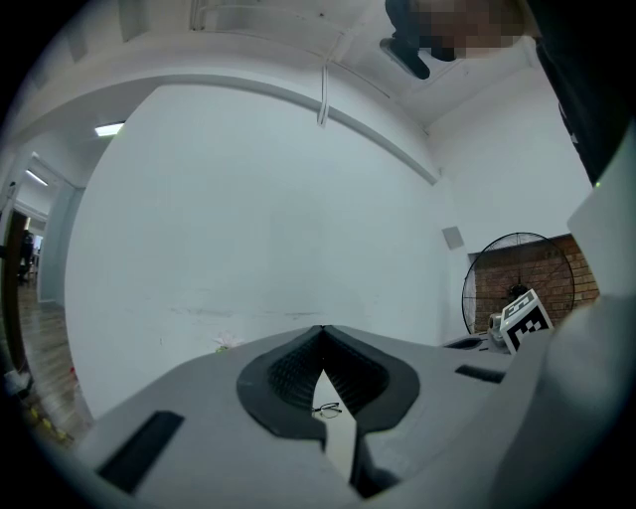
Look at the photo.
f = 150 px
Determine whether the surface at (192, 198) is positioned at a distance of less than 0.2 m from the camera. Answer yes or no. No
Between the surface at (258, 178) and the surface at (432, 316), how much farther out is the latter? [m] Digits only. 0.340
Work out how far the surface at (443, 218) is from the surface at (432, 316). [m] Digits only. 0.892
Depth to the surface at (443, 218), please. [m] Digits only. 1.129
